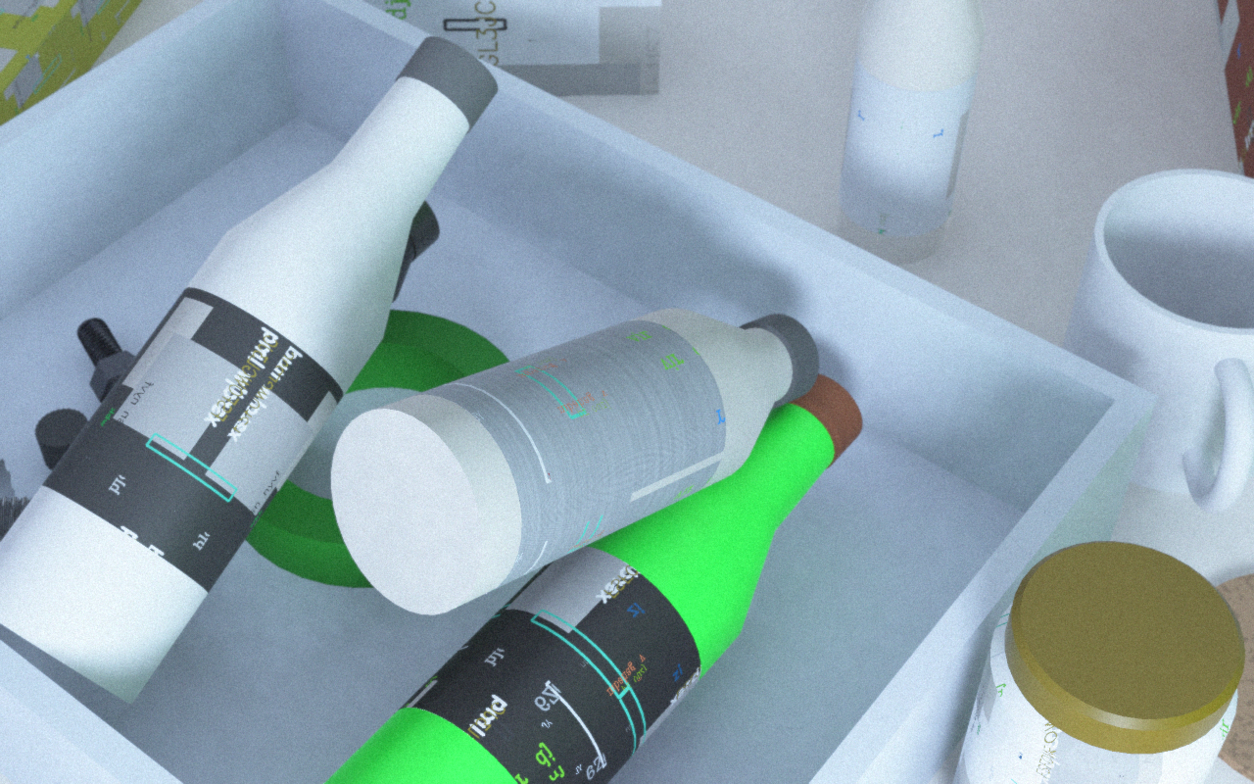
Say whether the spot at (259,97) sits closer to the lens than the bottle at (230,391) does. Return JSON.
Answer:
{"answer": false}
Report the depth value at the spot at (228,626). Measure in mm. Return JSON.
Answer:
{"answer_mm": 600}
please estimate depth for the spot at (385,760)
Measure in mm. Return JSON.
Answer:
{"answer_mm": 499}
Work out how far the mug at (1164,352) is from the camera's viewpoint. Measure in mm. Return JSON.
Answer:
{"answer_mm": 603}
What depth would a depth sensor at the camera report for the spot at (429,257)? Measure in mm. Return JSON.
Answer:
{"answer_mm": 724}
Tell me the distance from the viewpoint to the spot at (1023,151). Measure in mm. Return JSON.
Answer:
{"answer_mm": 778}
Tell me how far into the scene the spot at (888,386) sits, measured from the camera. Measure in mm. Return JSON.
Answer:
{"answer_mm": 642}
